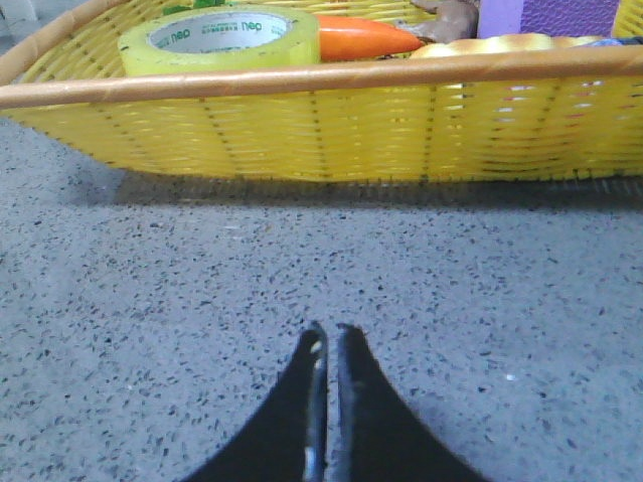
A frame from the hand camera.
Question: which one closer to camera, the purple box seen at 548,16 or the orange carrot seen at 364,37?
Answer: The nearer one is the purple box.

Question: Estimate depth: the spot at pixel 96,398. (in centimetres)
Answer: About 16cm from the camera.

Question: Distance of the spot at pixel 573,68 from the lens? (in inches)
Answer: The camera is 6in from the spot at pixel 573,68.

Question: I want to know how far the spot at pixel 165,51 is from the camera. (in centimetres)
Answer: The spot at pixel 165,51 sits about 25cm away.

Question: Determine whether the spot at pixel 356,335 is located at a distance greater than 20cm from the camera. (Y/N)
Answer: N

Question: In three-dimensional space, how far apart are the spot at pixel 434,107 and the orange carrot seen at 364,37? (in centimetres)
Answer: It's about 18cm.

